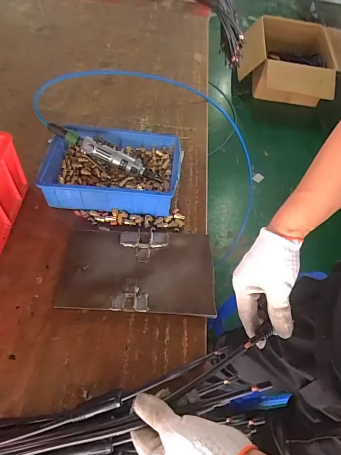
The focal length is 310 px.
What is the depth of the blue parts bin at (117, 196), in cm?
72.9
